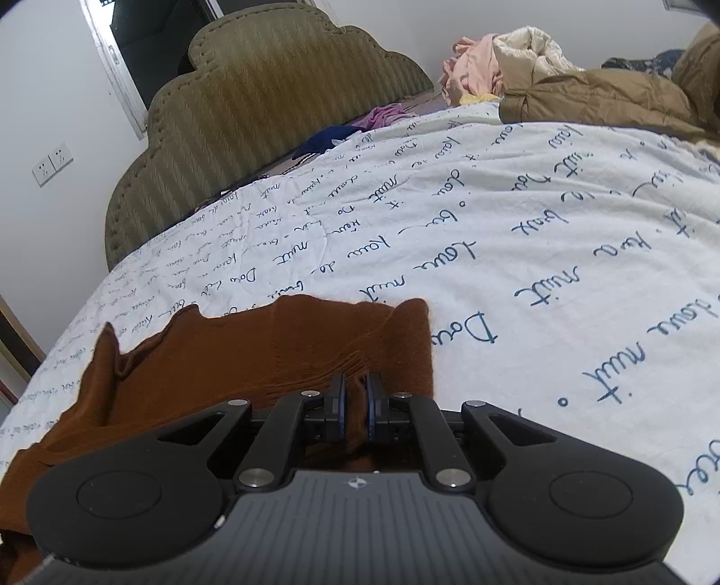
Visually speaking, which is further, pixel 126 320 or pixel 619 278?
pixel 126 320

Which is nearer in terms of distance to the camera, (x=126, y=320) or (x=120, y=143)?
(x=126, y=320)

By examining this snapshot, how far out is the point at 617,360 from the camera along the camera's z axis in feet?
0.373

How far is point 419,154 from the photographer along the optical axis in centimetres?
41.6

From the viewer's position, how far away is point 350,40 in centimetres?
141.2

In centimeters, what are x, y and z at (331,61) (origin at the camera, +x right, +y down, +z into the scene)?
(-12.4, -121.3, 137.9)

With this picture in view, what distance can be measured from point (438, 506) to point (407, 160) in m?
0.432

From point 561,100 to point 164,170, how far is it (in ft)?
4.138

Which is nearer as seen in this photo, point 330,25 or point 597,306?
point 597,306

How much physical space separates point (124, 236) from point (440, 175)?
1174mm

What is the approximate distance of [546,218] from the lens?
205mm

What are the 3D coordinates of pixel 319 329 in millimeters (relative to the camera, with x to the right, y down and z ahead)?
(-24, 18, 217)

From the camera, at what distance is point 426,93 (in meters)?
1.829

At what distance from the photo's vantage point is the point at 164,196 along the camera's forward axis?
42.52 inches

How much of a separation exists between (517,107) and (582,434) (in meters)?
0.420

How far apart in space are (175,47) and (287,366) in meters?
1.610

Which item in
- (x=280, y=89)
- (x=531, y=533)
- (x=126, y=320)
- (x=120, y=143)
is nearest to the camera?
(x=531, y=533)

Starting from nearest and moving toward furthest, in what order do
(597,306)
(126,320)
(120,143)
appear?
(597,306)
(126,320)
(120,143)

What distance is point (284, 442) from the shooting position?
69mm

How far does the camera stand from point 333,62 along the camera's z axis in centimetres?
138.7

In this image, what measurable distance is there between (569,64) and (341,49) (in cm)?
129.1

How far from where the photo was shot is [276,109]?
4.204ft

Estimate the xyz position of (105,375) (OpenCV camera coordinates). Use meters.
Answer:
(-0.246, 0.073, 0.255)
